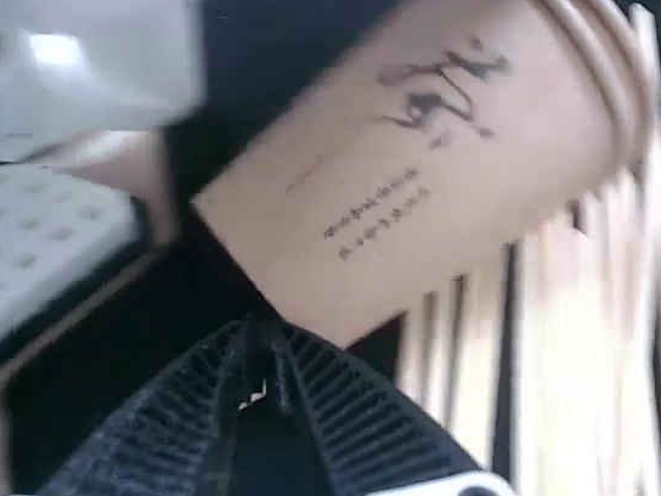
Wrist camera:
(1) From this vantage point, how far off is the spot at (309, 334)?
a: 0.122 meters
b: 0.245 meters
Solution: a
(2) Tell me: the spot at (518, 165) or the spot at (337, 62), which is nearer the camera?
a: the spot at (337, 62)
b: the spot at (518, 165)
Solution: b
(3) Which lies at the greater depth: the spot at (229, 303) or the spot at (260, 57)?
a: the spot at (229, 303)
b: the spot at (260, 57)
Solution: b
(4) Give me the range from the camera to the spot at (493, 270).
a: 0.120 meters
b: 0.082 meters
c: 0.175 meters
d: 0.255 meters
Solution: c
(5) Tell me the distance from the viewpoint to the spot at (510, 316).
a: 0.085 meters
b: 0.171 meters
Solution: b
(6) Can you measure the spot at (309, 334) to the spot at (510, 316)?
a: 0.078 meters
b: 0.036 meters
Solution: a
